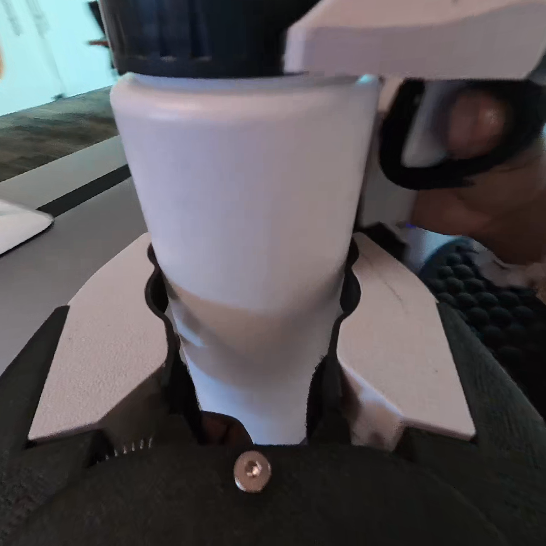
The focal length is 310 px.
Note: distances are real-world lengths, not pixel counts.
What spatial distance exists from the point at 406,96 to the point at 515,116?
0.030 meters

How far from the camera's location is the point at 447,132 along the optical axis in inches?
3.75

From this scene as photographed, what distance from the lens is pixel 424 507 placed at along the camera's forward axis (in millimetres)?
49

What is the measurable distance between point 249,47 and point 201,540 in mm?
74

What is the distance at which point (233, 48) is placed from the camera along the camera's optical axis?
4.9cm

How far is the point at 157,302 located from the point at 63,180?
501mm

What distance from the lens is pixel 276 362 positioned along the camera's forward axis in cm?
10.8

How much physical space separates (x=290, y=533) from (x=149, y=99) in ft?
0.246

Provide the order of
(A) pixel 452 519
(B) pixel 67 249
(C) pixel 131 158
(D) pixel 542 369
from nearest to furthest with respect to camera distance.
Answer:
1. (A) pixel 452 519
2. (C) pixel 131 158
3. (D) pixel 542 369
4. (B) pixel 67 249

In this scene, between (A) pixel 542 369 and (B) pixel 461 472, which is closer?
(B) pixel 461 472

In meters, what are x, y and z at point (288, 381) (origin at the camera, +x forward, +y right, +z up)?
(0.118, 0.005, -0.039)

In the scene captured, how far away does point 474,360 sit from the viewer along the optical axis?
7.5cm

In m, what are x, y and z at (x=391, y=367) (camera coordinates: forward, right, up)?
(0.073, 0.026, -0.021)

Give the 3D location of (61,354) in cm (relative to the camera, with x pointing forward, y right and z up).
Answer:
(7.2, -5.0, -1.9)

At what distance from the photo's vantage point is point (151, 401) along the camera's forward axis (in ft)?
0.222

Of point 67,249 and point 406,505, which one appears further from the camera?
point 67,249

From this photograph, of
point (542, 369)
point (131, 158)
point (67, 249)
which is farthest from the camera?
point (67, 249)

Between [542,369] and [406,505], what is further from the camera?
[542,369]

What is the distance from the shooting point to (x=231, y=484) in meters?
0.050

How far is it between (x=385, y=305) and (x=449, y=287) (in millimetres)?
197

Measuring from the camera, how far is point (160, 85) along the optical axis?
0.058 metres

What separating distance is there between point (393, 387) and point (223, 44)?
73 mm

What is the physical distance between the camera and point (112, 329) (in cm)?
7.9
